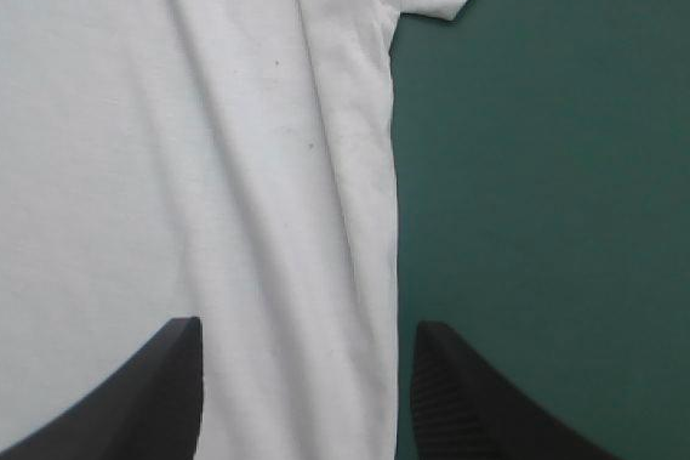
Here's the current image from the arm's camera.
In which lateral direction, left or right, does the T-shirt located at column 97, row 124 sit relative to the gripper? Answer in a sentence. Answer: In this image, the T-shirt located at column 97, row 124 sits on the gripper's left.
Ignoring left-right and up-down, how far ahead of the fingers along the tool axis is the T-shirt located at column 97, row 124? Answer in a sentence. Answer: Along the tool axis, the T-shirt located at column 97, row 124 sits beyond the tool tip by 24.7 centimetres.
